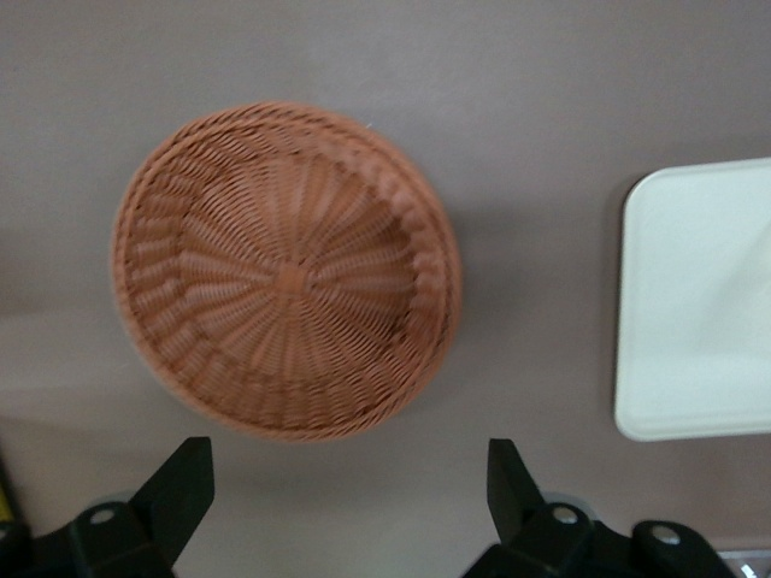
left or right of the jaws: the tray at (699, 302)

right

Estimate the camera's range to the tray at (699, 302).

approx. 43.3 cm

